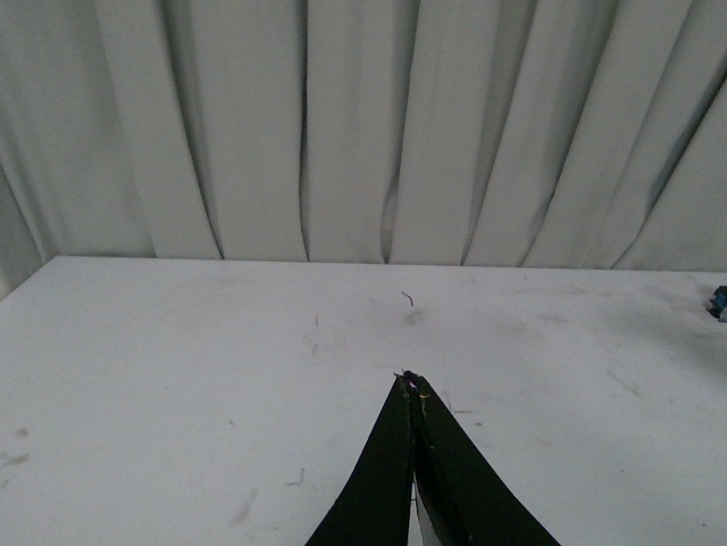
* **the spot at pixel <568, 423> / the bare white table @ <205, 375> distance:** 365 millimetres.
* **farther one between the bare white table @ <205, 375> and the spot at pixel <517, 521>:** The bare white table @ <205, 375>.
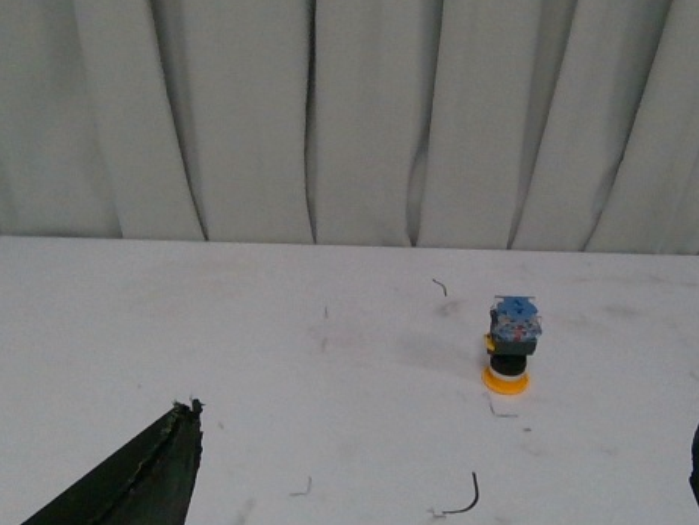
* **the yellow button @ <510, 348> / the spot at pixel <20, 360> distance:** 411 millimetres.
* **farther one between the yellow button @ <510, 348> and the spot at pixel <167, 80>:** The spot at pixel <167, 80>.
